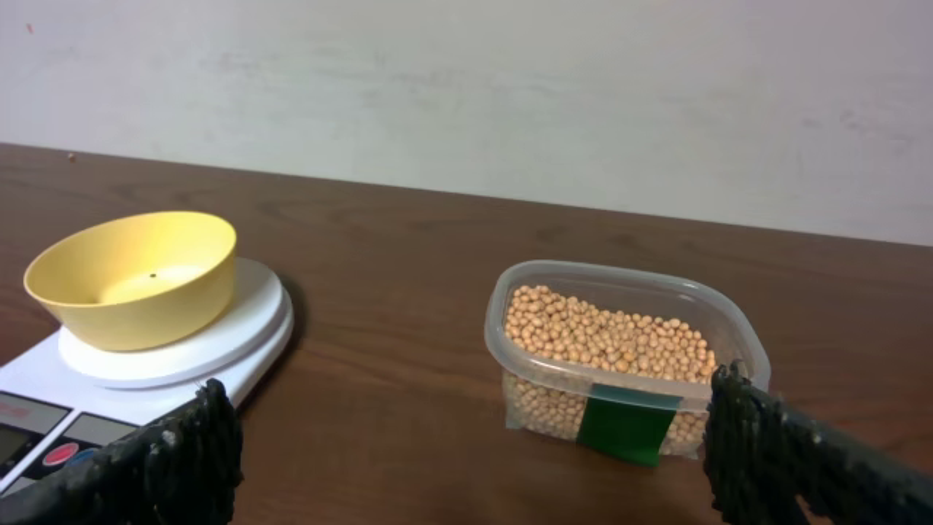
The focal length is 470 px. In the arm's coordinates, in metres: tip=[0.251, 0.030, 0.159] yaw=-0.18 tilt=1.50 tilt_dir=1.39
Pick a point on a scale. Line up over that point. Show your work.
Scale: at (82, 393)
Spot straight below the gripper: below the picture
Gap right in the picture ≈ -0.223 m
Gap up in the picture ≈ 0.139 m
Picture right, in the arm's axes = (cos(yaw), sin(yaw)) = (cos(-0.18), sin(-0.18)) = (0.984, -0.179)
Picture up, in the arm's axes = (-sin(yaw), cos(yaw)) = (0.179, 0.984)
Move = gap right * picture right + gap up * picture up = -0.223 * (0.984, -0.179) + 0.139 * (0.179, 0.984) = (-0.195, 0.177) m
New position = tip + move = (0.251, 0.030) + (-0.195, 0.177) = (0.056, 0.207) m
Distance to move = sqrt((-0.195)^2 + 0.177^2) = 0.263 m
Already lined up (within 0.02 m)? 0.263 >= 0.02, so no
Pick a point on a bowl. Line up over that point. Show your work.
Bowl: at (134, 279)
Spot straight below the gripper: below the picture
Gap right in the picture ≈ -0.231 m
Gap up in the picture ≈ 0.220 m
Picture right, in the arm's axes = (cos(yaw), sin(yaw)) = (cos(-0.18), sin(-0.18)) = (0.984, -0.179)
Picture up, in the arm's axes = (-sin(yaw), cos(yaw)) = (0.179, 0.984)
Move = gap right * picture right + gap up * picture up = -0.231 * (0.984, -0.179) + 0.220 * (0.179, 0.984) = (-0.188, 0.258) m
New position = tip + move = (0.251, 0.030) + (-0.188, 0.258) = (0.063, 0.288) m
Distance to move = sqrt((-0.188)^2 + 0.258^2) = 0.319 m
Already lined up (within 0.02 m)? 0.319 >= 0.02, so no
